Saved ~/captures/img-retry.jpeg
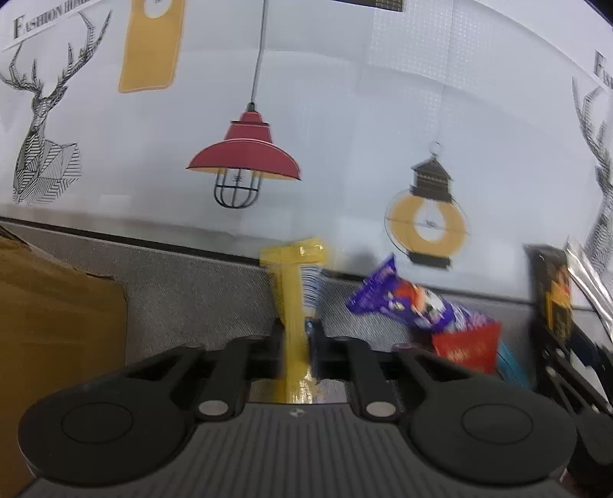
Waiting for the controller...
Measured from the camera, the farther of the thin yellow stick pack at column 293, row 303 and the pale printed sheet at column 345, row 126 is the pale printed sheet.
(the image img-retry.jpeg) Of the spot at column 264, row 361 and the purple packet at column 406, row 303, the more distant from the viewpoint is the purple packet at column 406, row 303.
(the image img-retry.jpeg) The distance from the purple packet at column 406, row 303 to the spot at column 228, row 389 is 10 cm.
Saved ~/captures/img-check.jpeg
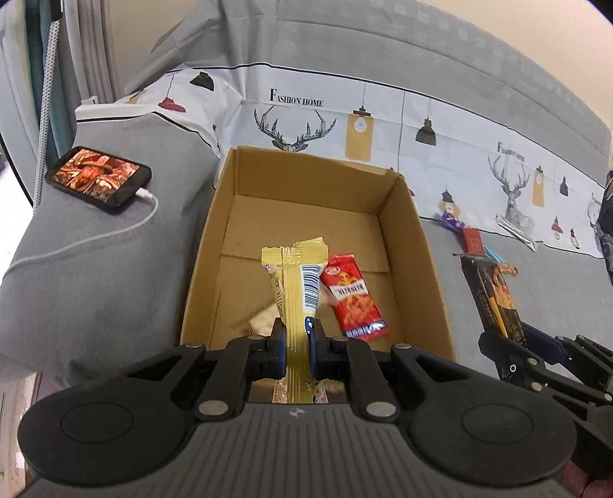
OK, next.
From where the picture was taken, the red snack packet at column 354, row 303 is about 39 cm away.
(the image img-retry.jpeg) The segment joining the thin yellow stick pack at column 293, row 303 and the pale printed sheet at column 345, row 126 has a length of 12 cm.
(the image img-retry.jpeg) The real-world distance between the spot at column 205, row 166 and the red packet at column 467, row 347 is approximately 21 cm.
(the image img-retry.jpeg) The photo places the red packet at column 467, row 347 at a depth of 14 cm.
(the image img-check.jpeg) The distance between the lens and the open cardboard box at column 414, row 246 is 39 cm.
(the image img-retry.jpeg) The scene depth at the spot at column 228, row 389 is 7 cm.
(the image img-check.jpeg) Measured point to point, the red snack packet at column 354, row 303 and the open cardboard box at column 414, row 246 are 12 cm apart.
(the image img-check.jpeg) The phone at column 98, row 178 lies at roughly 28 cm from the camera.
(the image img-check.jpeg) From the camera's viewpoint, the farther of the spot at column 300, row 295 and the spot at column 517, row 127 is the spot at column 517, row 127.
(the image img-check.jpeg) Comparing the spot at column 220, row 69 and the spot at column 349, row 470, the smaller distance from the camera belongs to the spot at column 349, row 470.
